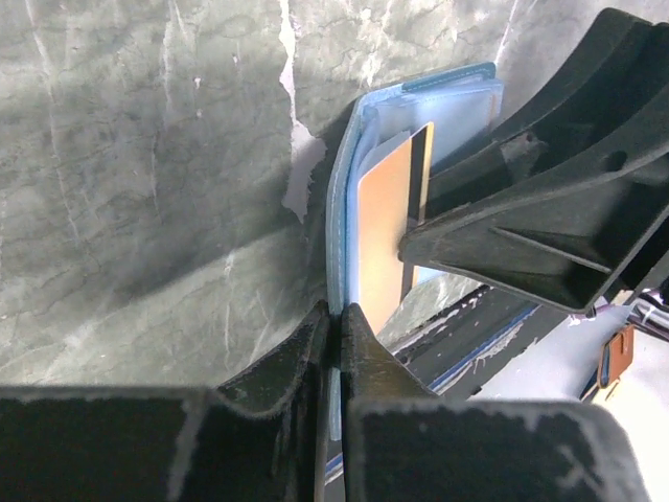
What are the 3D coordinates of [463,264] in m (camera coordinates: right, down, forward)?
(0.052, 0.005, 0.179)

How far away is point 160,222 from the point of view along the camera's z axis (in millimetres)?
144

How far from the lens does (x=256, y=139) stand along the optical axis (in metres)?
0.152

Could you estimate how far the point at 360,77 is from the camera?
168mm

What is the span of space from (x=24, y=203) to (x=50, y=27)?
0.043 meters

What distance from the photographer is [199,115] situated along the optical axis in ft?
0.448

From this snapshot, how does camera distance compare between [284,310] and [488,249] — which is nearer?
[488,249]

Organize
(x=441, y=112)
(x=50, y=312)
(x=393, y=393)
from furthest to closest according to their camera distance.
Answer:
(x=441, y=112)
(x=50, y=312)
(x=393, y=393)

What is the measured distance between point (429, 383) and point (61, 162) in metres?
0.267

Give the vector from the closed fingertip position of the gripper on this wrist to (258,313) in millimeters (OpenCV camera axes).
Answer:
(-32, 7, 37)

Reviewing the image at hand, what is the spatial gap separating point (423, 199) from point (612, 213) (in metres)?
0.072

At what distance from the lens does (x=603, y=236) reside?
0.168 meters

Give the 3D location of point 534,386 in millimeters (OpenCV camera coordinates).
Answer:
(231, 156, 505)

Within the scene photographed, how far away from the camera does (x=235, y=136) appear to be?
0.147 m

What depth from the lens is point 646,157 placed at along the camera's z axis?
0.456 feet

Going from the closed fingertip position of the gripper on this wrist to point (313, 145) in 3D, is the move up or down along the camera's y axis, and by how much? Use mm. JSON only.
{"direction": "up", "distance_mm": 57}

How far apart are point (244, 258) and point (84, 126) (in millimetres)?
69

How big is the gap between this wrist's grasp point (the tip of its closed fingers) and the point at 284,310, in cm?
5.2

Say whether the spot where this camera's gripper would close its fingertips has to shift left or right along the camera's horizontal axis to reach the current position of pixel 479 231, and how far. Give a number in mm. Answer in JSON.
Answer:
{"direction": "right", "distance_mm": 53}

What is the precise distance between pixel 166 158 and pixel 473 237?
0.363 feet

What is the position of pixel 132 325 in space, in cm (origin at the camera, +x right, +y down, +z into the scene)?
(-6.7, 2.5, 15.3)

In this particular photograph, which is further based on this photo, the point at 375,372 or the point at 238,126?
the point at 238,126

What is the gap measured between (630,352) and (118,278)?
0.806m

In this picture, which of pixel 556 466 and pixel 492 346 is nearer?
pixel 556 466

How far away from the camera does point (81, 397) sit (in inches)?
1.38

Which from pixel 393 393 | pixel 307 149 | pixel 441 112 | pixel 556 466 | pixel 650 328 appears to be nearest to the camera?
pixel 556 466

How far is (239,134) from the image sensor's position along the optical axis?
0.484 ft
